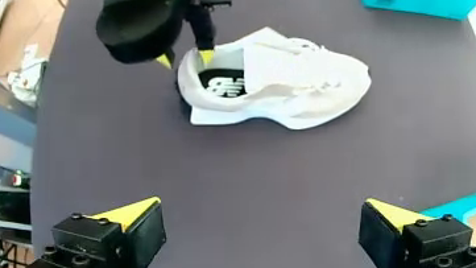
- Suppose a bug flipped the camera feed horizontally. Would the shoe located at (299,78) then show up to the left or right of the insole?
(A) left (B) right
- A
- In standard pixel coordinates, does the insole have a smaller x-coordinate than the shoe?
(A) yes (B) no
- A
